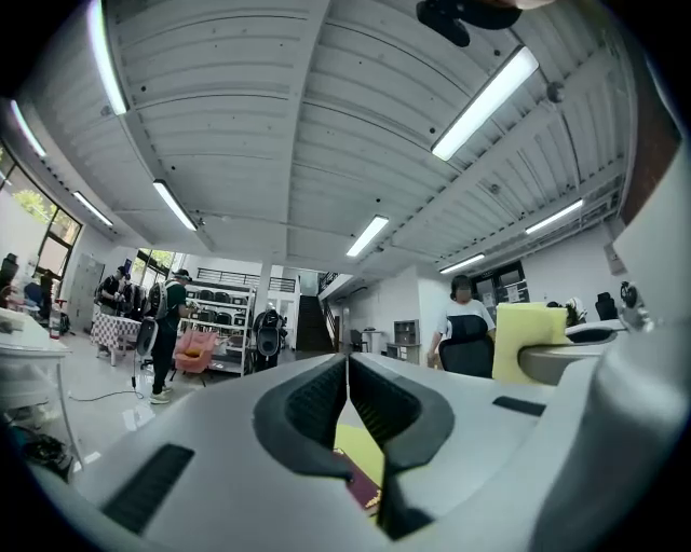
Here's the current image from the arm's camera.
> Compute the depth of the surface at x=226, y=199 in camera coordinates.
The camera is 205.9 cm from the surface at x=226, y=199.
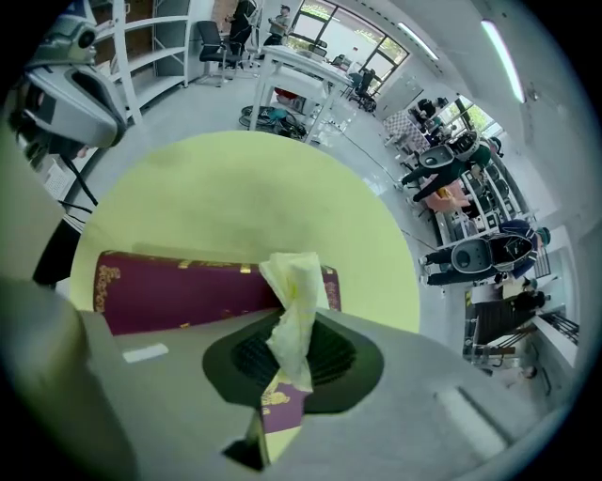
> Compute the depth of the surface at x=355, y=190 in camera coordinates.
The camera is 26.3 cm from the surface at x=355, y=190.
